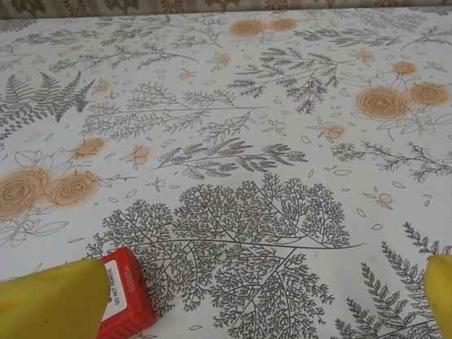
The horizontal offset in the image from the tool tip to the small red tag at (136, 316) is 5.9 cm to the left.
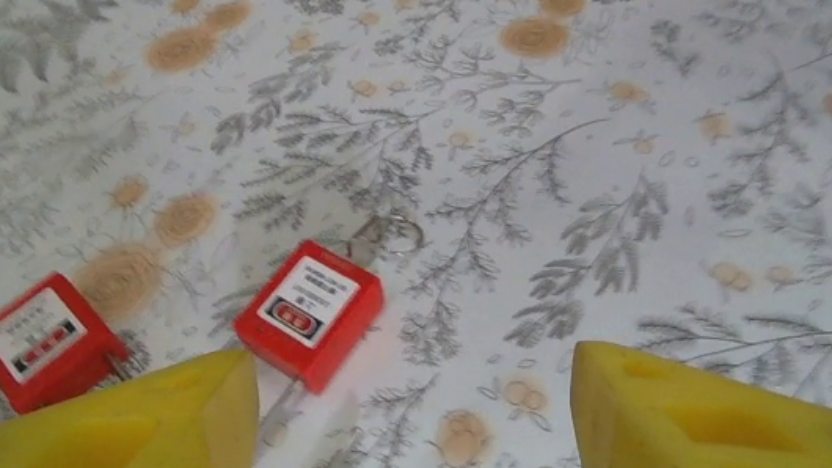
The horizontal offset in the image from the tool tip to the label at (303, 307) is 3.7 cm to the left.
